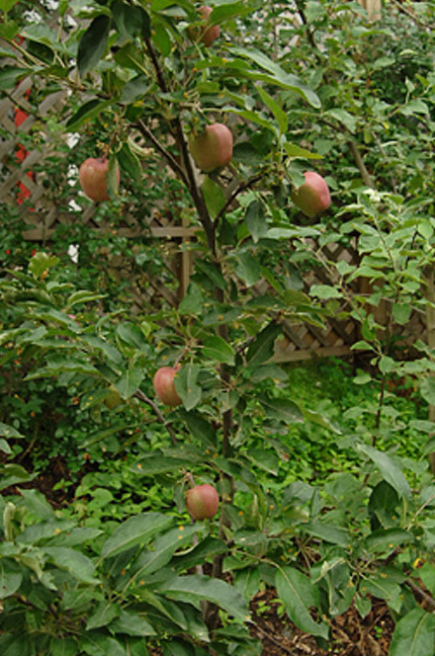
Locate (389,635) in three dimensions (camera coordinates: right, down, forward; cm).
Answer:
(58, 105, 278)

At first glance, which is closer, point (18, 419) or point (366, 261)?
point (366, 261)

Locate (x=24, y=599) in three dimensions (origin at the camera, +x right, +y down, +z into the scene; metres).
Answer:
(-0.29, 0.40, 1.20)

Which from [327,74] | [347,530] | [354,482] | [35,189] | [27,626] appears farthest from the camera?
[35,189]

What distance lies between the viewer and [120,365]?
1.41m

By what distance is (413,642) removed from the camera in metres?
1.16

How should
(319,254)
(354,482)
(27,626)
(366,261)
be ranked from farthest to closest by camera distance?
(319,254), (366,261), (354,482), (27,626)

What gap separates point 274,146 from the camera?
1267 mm

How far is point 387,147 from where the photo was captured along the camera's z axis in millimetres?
3123

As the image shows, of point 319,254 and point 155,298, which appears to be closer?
point 319,254

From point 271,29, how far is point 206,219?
3041mm

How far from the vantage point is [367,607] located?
1.31 meters

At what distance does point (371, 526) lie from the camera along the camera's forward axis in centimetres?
134

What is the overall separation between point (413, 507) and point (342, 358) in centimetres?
399

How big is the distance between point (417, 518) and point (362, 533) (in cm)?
22

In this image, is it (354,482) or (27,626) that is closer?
(27,626)

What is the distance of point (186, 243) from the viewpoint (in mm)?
1542

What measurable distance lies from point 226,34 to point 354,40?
174 cm

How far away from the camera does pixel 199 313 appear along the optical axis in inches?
54.8

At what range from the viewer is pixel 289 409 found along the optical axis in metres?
1.44

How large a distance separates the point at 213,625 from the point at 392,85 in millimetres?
4280

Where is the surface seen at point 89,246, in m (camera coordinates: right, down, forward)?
(-0.62, -0.39, 3.90)

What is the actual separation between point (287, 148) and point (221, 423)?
566mm
